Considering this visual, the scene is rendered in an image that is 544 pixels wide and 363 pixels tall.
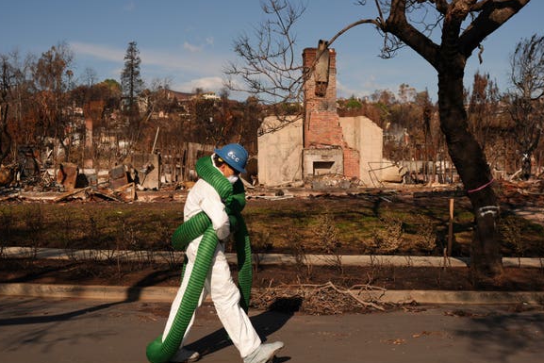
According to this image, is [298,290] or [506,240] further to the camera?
[506,240]

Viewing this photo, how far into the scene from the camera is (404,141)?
5739 cm

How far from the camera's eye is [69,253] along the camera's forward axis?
11.6 m

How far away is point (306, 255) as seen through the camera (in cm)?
1123

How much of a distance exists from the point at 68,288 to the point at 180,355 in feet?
13.1

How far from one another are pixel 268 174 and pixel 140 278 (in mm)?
22225

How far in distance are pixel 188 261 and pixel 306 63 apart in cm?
2484

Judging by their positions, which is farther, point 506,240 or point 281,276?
point 506,240

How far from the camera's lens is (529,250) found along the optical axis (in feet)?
42.8

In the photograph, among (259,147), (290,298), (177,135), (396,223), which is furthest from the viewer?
(177,135)

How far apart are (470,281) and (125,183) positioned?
59.5 ft

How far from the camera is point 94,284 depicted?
31.3ft

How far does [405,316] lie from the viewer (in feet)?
26.5

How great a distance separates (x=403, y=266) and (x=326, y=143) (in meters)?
20.0

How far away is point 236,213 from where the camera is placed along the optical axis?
596cm

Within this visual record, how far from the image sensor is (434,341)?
6.64 m

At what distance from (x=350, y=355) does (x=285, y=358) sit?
2.02 ft

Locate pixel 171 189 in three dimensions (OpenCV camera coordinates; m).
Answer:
(-4.26, 0.36, 27.78)

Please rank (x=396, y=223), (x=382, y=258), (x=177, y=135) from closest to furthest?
(x=382, y=258), (x=396, y=223), (x=177, y=135)

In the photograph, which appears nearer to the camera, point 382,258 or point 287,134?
point 382,258

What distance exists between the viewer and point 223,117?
45883mm

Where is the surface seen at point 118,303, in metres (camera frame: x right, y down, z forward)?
(-2.07, 1.64, 8.84)

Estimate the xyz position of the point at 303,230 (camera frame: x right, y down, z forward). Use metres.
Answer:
(0.69, 1.08, 14.50)
